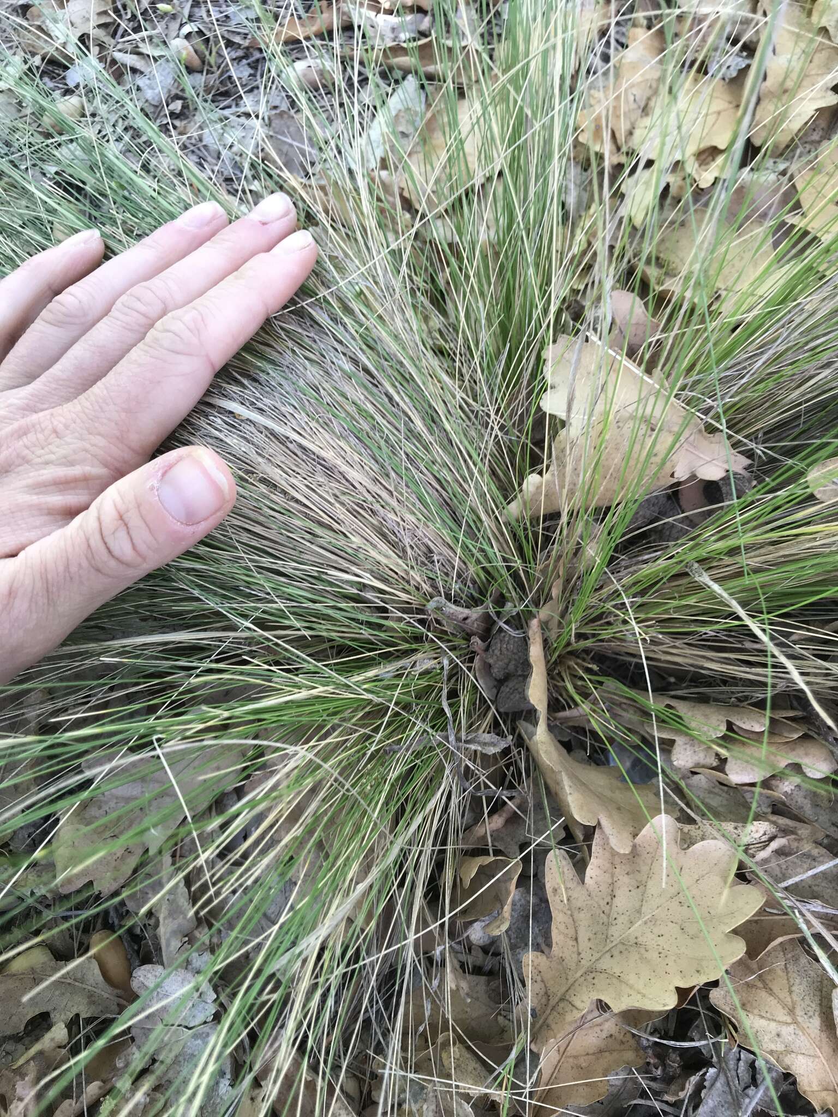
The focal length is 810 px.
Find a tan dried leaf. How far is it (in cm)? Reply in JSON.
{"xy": [616, 432], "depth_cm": 23.1}
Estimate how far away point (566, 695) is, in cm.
25.3
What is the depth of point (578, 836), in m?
0.233
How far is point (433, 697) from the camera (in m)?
0.252
